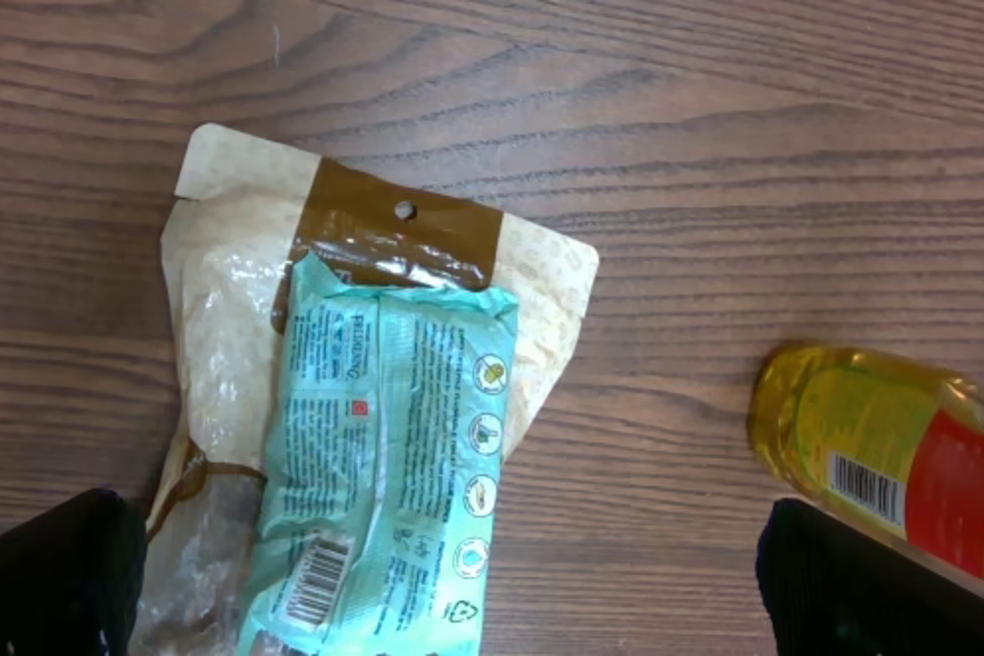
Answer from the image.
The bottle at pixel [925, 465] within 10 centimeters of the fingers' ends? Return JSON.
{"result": false}
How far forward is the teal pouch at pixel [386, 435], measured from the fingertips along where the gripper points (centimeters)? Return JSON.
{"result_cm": 9.1}
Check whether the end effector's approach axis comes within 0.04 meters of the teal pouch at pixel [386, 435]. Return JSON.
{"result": false}
